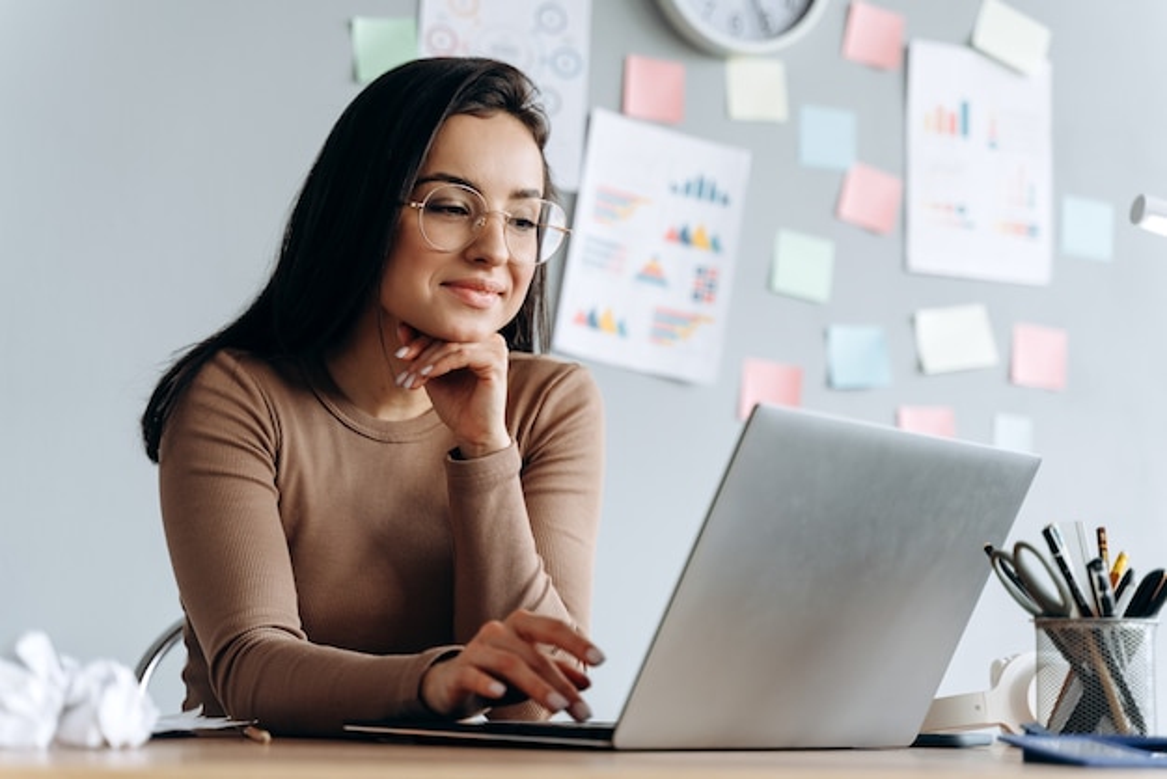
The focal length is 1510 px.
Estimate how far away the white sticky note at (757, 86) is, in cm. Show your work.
Edge pixels: (756, 57), (756, 121)
Physical span parallel to the image plane ≈ 10.3 cm
Span in pixels = 121 − 57 = 64 px
Depth = focal length × physical span / span in pixels = 1510 × 10.3 / 64 = 243.0 cm
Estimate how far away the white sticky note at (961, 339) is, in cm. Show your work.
Edge pixels: (915, 344), (993, 333)
Physical span parallel to the image plane ≈ 13.2 cm
Span in pixels = √((993 − 915)² + (344 − 333)²) = 79 px
Depth = focal length × physical span / span in pixels = 1510 × 13.2 / 79 = 252.3 cm
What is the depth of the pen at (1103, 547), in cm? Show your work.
Edge pixels: (1101, 525), (1105, 569)
Physical span parallel to the image plane ≈ 3.4 cm
Span in pixels = √((1105 − 1101)² + (569 − 525)²) = 44 px
Depth = focal length × physical span / span in pixels = 1510 × 3.4 / 44 = 116.7 cm
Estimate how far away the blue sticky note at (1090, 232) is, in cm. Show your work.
Edge pixels: (1086, 198), (1086, 259)
Physical span parallel to the image plane ≈ 10.7 cm
Span in pixels = 259 − 198 = 61 px
Depth = focal length × physical span / span in pixels = 1510 × 10.7 / 61 = 264.9 cm
